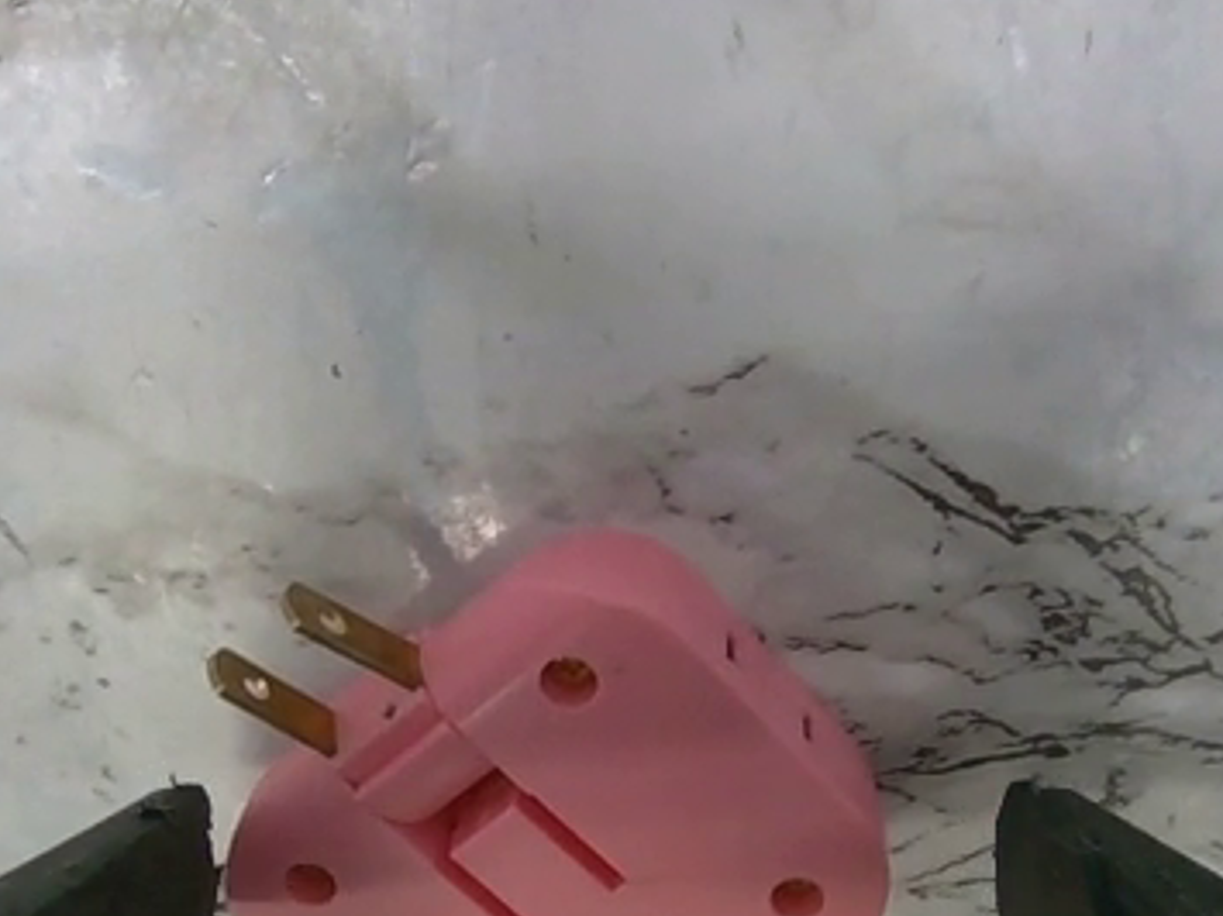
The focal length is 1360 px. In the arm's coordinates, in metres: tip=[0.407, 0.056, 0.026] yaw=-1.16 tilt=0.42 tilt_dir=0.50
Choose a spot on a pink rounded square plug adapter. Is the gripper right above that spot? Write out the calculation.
Pink rounded square plug adapter: at (577, 835)
Where the gripper would land: (615, 823)
Gap right in the image ≈ -0.003 m
Gap up in the image ≈ 0.006 m
Image right, in the arm's axes = (cos(yaw), sin(yaw)) = (cos(-1.16), sin(-1.16)) = (0.399, -0.917)
Image up, in the arm's axes = (-sin(yaw), cos(yaw)) = (0.917, 0.399)
Move = gap right * image right + gap up * image up = -0.003 * (0.399, -0.917) + 0.006 * (0.917, 0.399) = (0.004, 0.005) m
Goal = tip + move = (0.407, 0.056) + (0.004, 0.005) = (0.411, 0.061) m
Distance to move = sqrt(0.004^2 + 0.005^2) = 0.006 m
Lined up (within 0.02 m)? 0.006 < 0.02, so yes
